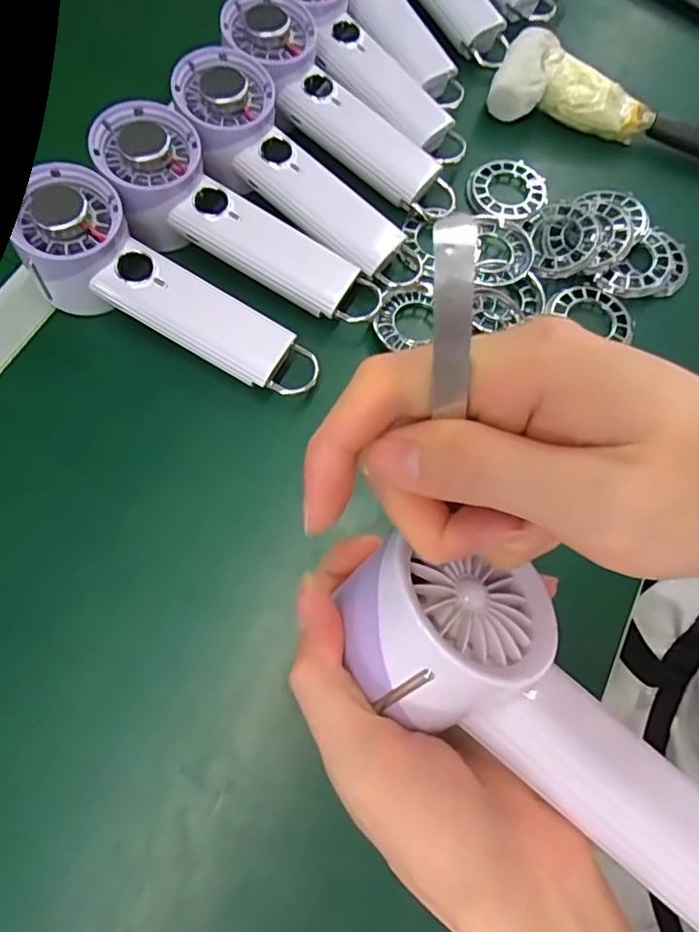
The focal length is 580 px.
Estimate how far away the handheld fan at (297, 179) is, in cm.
38.3
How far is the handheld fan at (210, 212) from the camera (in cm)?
37.2
